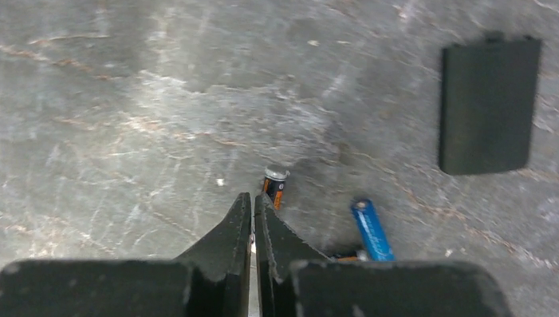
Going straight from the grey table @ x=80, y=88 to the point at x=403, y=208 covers 16.2 centimetres.
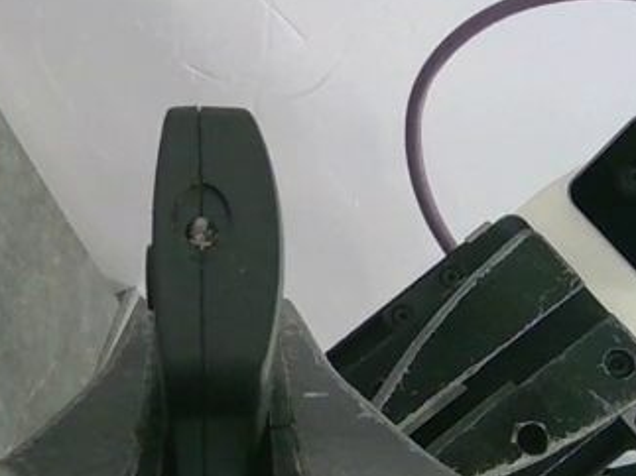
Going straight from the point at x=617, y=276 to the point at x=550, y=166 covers 53.1 centimetres.
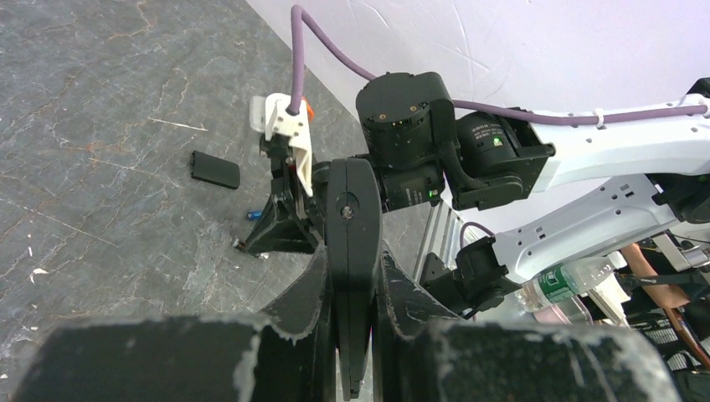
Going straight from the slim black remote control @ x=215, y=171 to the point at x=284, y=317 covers 38.9 centimetres.
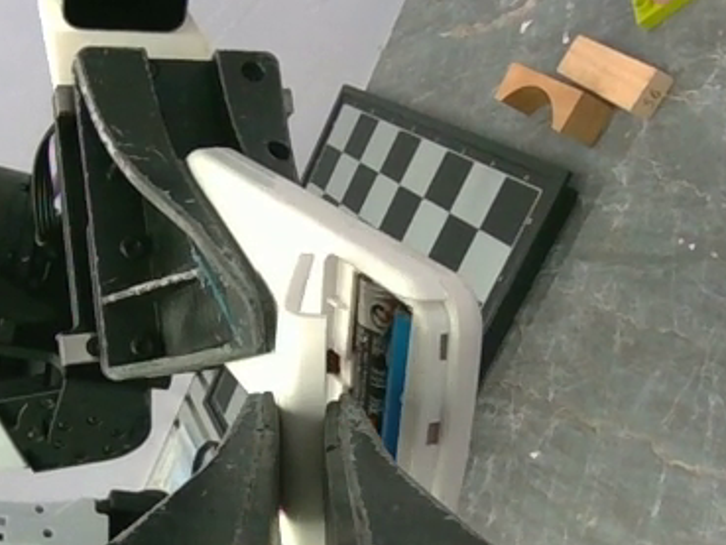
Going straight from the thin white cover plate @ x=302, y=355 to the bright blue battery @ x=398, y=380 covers 3.2 centimetres.
